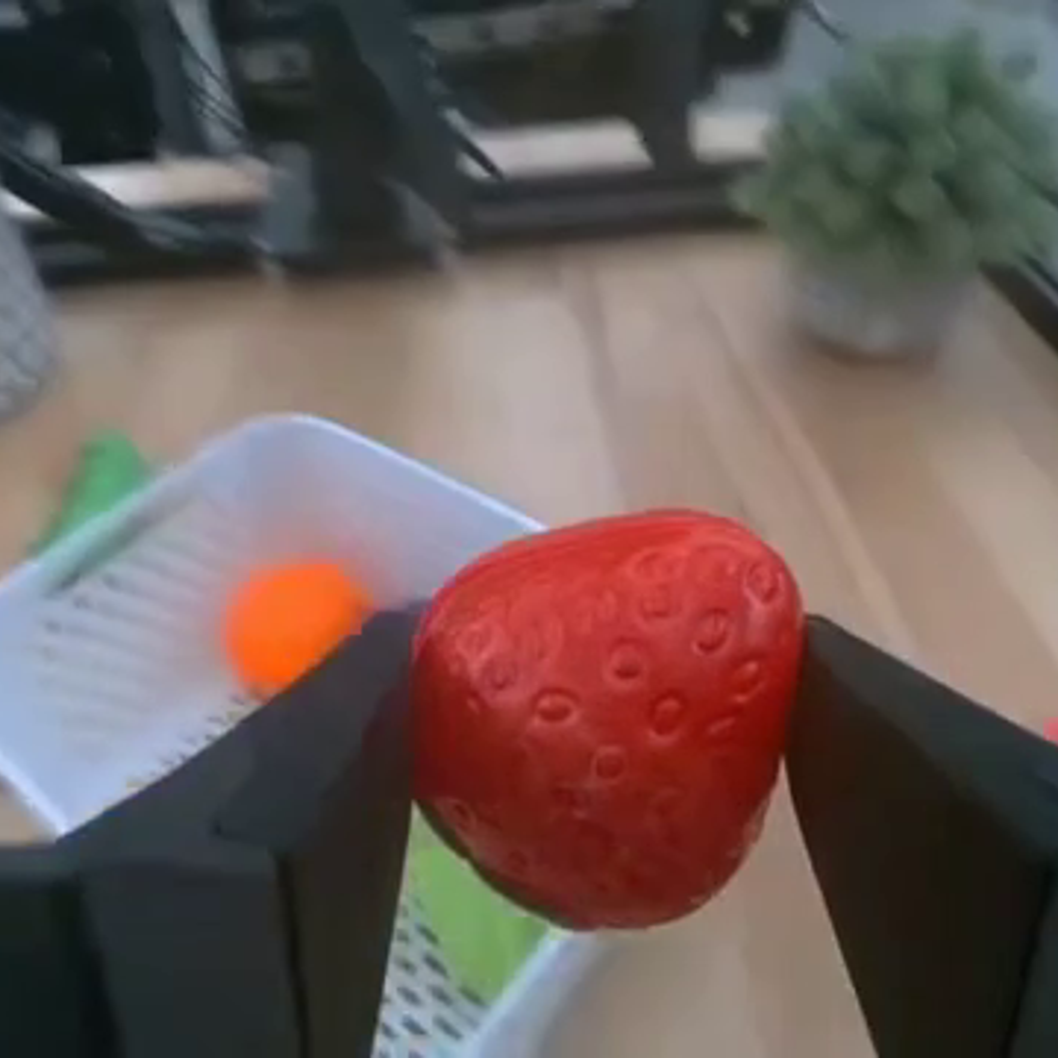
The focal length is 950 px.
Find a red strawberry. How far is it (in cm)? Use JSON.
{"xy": [609, 715], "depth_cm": 9.3}
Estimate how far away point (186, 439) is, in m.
0.48
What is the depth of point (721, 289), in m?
0.56
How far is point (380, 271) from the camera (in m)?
0.60
